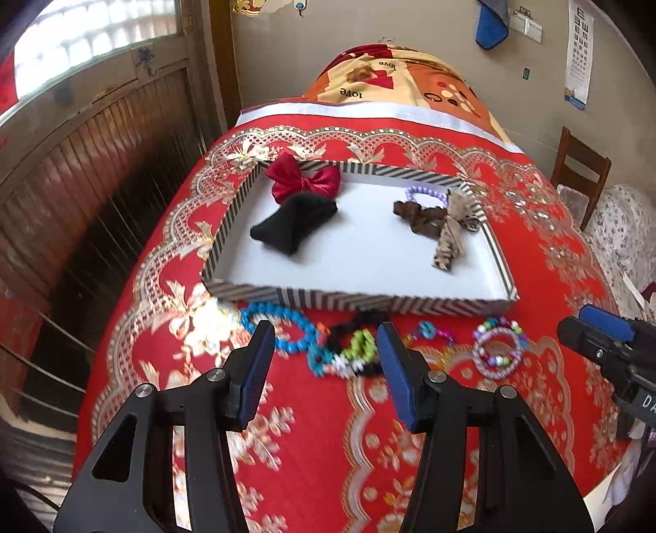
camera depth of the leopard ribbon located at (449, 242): 27.1 centimeters
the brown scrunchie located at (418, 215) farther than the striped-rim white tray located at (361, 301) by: 8.1 centimeters
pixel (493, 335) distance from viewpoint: 21.1 centimeters
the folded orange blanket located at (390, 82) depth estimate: 48.1 centimeters
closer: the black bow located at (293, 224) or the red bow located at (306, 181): The black bow
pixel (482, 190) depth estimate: 39.4 centimeters
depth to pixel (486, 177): 42.2 centimeters
